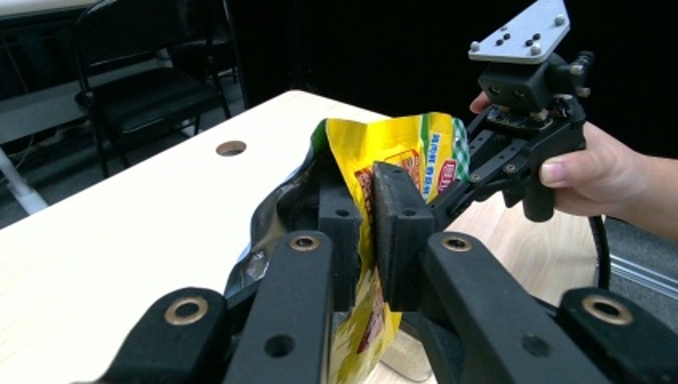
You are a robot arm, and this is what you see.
Of pixel (578, 205) and pixel (131, 108), the one farther from the camera is pixel (131, 108).
A straight line from pixel (536, 205) to pixel (131, 108) would be 123.6cm long.
Looking through the camera, pixel (536, 205) is about 29.3cm away.
Between pixel (74, 40) and pixel (234, 85), the more distant from the lens is pixel (234, 85).
A string stretched from pixel (595, 26) to pixel (223, 95) would measure 114.0cm.
The camera is separated from pixel (595, 26) by 82.7cm.
